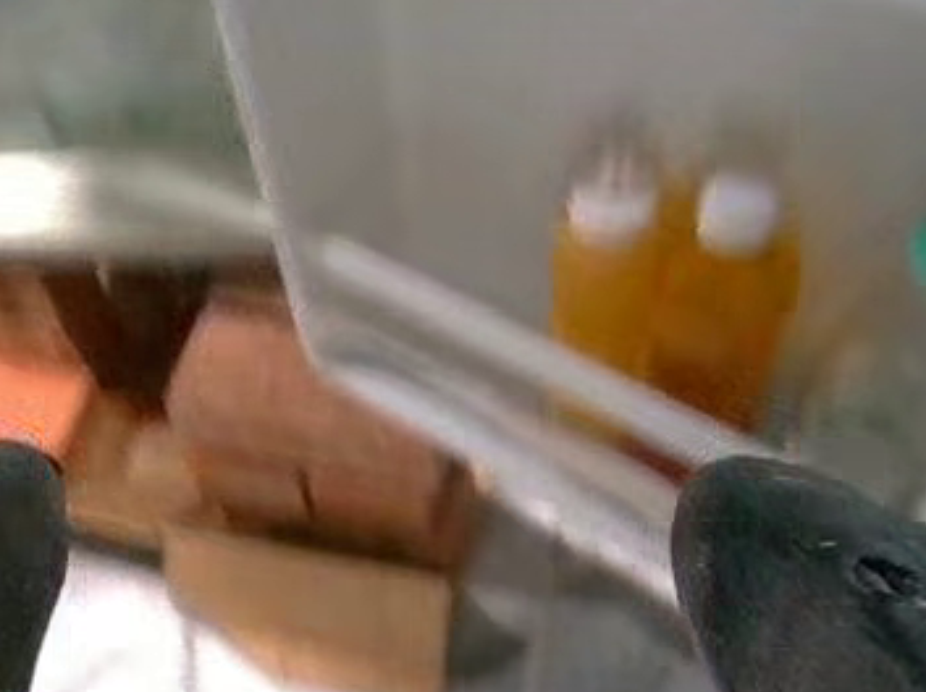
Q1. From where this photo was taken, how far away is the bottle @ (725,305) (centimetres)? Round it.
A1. 43 cm

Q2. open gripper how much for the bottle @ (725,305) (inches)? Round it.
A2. 2 in

